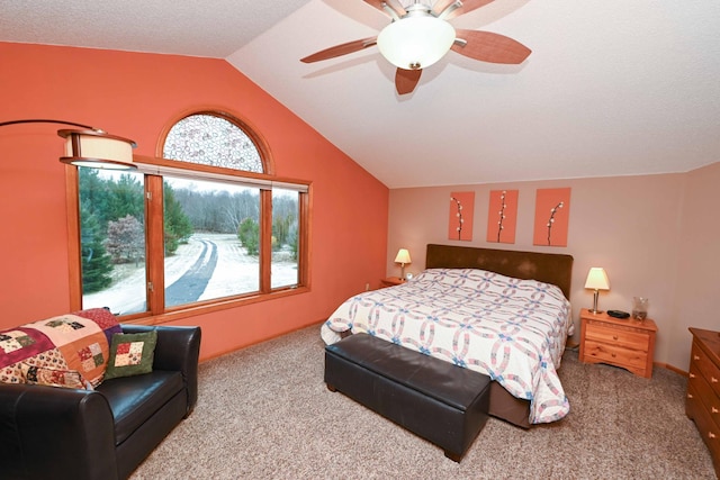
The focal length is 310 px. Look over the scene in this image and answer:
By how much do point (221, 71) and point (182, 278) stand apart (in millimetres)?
2174

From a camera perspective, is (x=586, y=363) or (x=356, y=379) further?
(x=586, y=363)

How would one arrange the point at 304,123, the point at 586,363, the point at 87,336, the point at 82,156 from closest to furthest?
the point at 82,156
the point at 87,336
the point at 586,363
the point at 304,123

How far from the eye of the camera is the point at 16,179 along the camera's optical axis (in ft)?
7.12

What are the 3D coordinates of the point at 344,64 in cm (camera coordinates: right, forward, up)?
(-14, 281, 160)

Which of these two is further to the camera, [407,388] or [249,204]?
[249,204]

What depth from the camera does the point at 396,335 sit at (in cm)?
282

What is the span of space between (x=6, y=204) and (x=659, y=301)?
19.0ft

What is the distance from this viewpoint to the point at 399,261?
196 inches

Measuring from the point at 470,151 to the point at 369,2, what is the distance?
2.68 m

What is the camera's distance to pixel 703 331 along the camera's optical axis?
94.3 inches

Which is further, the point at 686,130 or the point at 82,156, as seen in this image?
the point at 686,130

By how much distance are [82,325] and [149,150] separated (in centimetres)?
153

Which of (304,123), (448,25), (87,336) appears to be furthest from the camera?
(304,123)

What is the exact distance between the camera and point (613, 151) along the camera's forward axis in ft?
10.0

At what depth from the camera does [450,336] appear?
2514 millimetres

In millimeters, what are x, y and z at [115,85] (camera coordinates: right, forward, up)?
(-2015, 2543, 1269)

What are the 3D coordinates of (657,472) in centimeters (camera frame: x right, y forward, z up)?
(179, 186, -140)

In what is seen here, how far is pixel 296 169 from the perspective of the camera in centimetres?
392

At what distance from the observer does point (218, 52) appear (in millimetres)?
2955

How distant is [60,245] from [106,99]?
1.22 metres

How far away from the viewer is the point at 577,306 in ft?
12.2

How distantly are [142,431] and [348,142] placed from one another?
361 centimetres
